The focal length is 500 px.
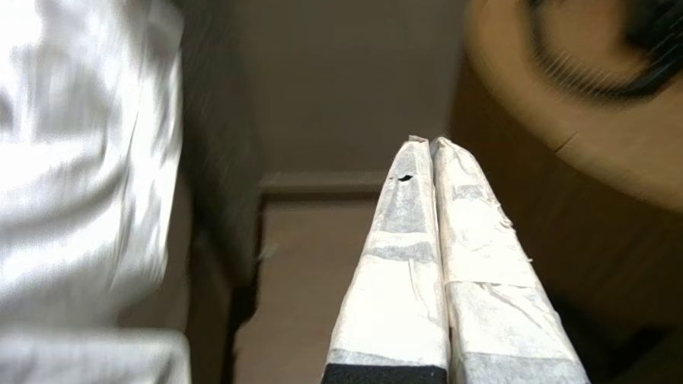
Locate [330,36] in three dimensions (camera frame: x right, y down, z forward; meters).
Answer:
(-0.015, -0.239, 0.757)

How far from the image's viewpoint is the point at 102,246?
1.162 ft

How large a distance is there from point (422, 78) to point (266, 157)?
35.2 cm

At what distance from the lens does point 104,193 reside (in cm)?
37.7

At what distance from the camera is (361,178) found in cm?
104.4

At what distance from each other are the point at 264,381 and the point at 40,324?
0.62 metres

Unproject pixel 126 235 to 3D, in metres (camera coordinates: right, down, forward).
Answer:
(-0.157, 0.032, 0.379)

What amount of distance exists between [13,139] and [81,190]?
5.1 centimetres

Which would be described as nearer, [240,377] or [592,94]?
[592,94]

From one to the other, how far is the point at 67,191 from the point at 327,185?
72.8cm

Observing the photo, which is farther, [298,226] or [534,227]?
[298,226]

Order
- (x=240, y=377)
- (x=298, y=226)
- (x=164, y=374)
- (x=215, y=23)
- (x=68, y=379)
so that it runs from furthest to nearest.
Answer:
(x=298, y=226) > (x=240, y=377) > (x=215, y=23) > (x=164, y=374) > (x=68, y=379)

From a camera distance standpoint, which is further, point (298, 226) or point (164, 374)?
point (298, 226)

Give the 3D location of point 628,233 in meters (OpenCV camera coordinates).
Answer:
(0.210, 0.031, 0.341)

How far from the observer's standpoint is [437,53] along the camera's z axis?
0.78 m

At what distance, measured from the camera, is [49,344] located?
29.5 cm

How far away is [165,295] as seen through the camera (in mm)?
518

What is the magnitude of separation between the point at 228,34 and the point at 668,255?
0.63 meters

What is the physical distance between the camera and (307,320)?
0.94 metres

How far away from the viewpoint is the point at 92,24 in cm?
37.6

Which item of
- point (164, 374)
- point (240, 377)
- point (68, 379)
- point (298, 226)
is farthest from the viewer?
point (298, 226)

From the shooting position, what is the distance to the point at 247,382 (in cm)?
86.6
